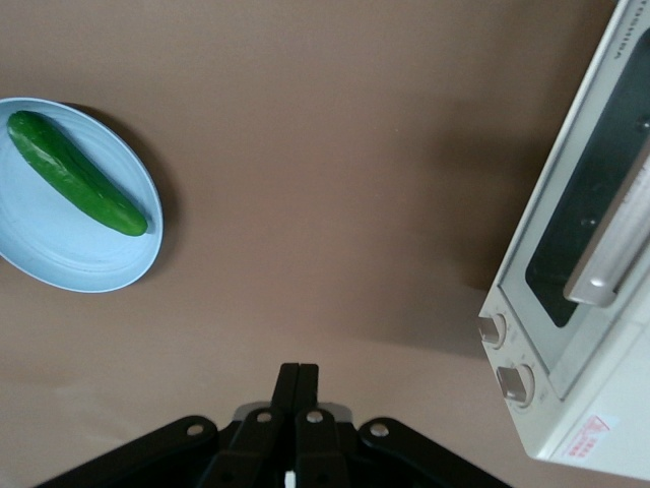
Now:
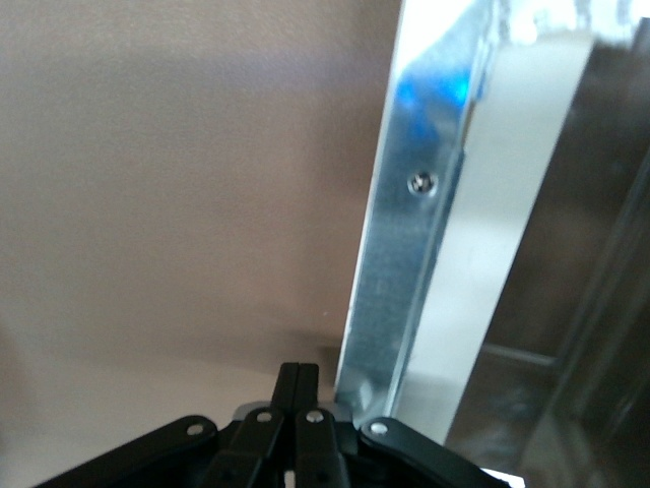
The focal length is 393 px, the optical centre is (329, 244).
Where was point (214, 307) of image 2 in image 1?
[325, 127]
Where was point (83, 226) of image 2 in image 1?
[272, 88]
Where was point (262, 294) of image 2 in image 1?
[348, 119]
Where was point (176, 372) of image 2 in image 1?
[300, 164]
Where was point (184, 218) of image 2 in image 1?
[320, 84]
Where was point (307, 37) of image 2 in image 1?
[379, 13]
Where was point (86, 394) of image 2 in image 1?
[248, 182]
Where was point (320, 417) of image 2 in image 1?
on the gripper
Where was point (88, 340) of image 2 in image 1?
[258, 149]
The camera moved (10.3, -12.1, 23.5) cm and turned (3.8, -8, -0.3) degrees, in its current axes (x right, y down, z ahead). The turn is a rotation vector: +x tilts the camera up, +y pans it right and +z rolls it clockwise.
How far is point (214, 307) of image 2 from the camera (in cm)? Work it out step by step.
Same point in image 1: (325, 127)
Lens distortion: small
With the camera's turn undone = (325, 127) rotated by (-3.8, 8, 0.3) degrees = (380, 154)
Shift in x = 380 - 214 = 166 px
Pixels from centre = 380 - 329 = 51 px
Depth = (focal length * move right - pixels from centre * move ahead) / shift = (393 * 10.3 - 51 * 23.5) / 166 = (4047.9 - 1198.5) / 166 = 2849.4 / 166 = 17.2 cm
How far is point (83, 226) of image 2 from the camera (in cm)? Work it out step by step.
Same point in image 1: (272, 88)
Lens distortion: small
With the camera's turn undone = (272, 88) rotated by (-3.8, 8, 0.3) degrees = (329, 119)
Shift in x = 329 - 83 = 246 px
Pixels from centre = 329 - 329 = 0 px
Depth = (focal length * move right - pixels from centre * move ahead) / shift = (393 * 10.3 - 0 * 23.5) / 246 = (4047.9 - 0) / 246 = 4047.9 / 246 = 16.5 cm
